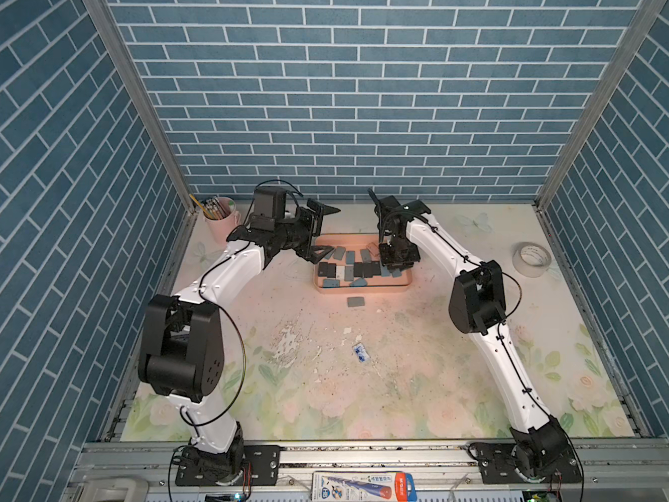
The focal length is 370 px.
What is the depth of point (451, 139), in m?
1.08
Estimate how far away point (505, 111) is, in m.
1.01
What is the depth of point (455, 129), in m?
1.06
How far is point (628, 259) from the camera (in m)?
0.89
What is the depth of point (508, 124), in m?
1.05
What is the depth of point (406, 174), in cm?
119.3
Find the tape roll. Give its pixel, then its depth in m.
(531, 260), 1.096 m
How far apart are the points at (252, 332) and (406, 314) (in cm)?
40.1
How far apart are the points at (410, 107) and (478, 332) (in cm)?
61.8
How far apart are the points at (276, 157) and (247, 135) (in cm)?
10.8
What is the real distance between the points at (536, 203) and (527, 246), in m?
0.27
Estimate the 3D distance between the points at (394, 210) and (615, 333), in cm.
66.6
